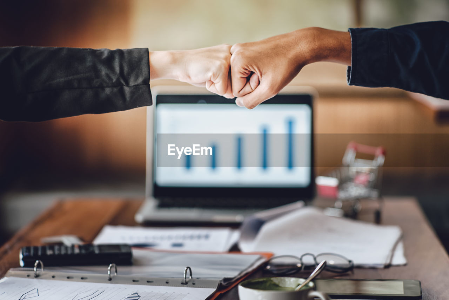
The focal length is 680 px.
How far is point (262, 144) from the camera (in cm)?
140.1
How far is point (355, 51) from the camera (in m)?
0.974
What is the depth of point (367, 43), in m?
0.972
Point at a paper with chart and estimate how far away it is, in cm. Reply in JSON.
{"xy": [170, 237], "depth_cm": 118.0}
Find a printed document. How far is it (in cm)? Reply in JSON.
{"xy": [329, 237], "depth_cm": 113.2}
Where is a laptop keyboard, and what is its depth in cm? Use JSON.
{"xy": [222, 203], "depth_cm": 139.0}
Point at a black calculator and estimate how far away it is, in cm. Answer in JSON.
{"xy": [76, 254], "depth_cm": 100.6}
